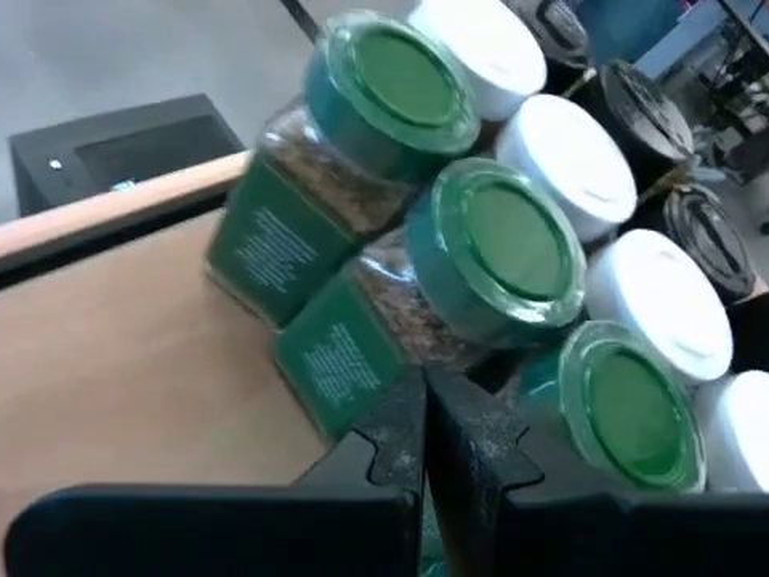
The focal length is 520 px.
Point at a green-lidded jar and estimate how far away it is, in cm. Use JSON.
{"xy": [595, 390], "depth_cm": 10.8}
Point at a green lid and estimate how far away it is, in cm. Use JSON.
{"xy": [388, 96], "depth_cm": 12.2}
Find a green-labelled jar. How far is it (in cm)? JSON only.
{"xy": [359, 143], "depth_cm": 12.4}
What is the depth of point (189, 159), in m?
0.607
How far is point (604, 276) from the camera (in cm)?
13.2
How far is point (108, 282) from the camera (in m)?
0.177
